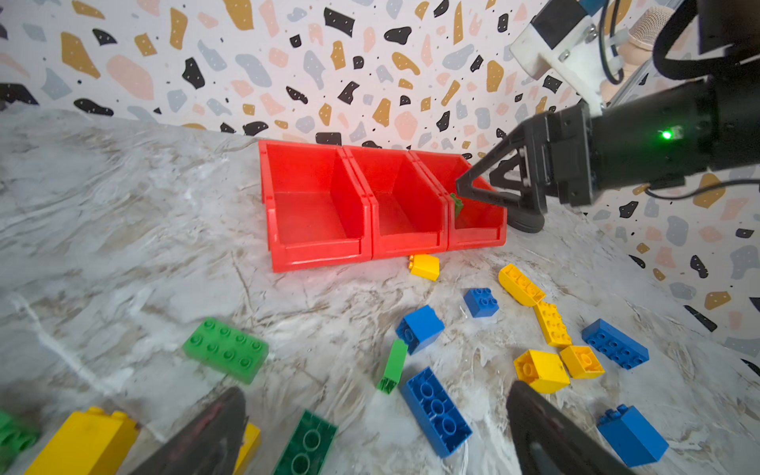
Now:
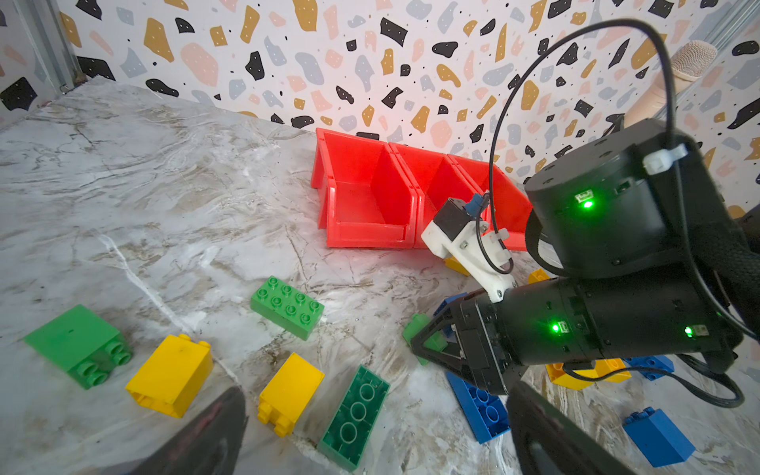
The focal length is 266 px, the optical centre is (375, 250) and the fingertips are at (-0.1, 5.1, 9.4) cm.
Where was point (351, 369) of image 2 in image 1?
[300, 410]
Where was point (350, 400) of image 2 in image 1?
[293, 452]
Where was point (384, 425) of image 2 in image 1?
[336, 469]
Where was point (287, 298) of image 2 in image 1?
[225, 341]
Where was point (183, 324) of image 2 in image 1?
[106, 387]
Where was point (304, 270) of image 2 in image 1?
[251, 302]
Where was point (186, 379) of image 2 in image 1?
[93, 461]
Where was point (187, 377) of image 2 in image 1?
[95, 459]
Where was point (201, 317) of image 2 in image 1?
[127, 375]
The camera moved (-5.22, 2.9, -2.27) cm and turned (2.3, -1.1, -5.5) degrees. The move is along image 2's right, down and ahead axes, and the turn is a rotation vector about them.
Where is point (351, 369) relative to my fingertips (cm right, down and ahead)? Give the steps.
Same point in image 1: (300, 410)
Lens distortion: small
With the camera's turn undone = (300, 410) rotated by (-2.3, 1.1, 5.5) degrees = (288, 416)
Disparity in x = 288 - 351 = -63 px
Pixels from centre = 288 - 375 = -87 px
Depth = (focal length * move right - pixels from centre * move ahead) / disparity = (266 * (-5.22) - (-87) * (-2.27)) / (-63) = (-1388.52 - 197.49) / (-63) = -1586.01 / (-63) = 25.2 cm
Right of the camera ~ -2.2 cm
Down from the camera ~ 10.5 cm
From the fingertips = (right, down, depth) - fingertips = (-2.2, 10.5, 25.2) - (-0.1, 5.1, 9.4) = (-2.1, 5.4, 15.8) cm
Is that point where the fingertips would close? no
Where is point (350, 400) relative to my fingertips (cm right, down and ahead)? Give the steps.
Same point in image 1: (293, 452)
Lens distortion: small
With the camera's turn undone = (293, 452) rotated by (-2.3, 1.1, 5.5) degrees = (276, 459)
Disparity in x = 276 - 350 = -74 px
Pixels from centre = 276 - 375 = -99 px
Depth = (focal length * move right - pixels from centre * move ahead) / disparity = (266 * (-5.22) - (-99) * (-2.27)) / (-74) = (-1388.52 - 224.73) / (-74) = -1613.25 / (-74) = 21.8 cm
Right of the camera ~ -2.0 cm
Down from the camera ~ 11.4 cm
From the fingertips = (right, down, depth) - fingertips = (-2.0, 11.4, 21.8) - (-0.1, 5.1, 9.4) = (-1.9, 6.3, 12.4) cm
Is that point where the fingertips would close? no
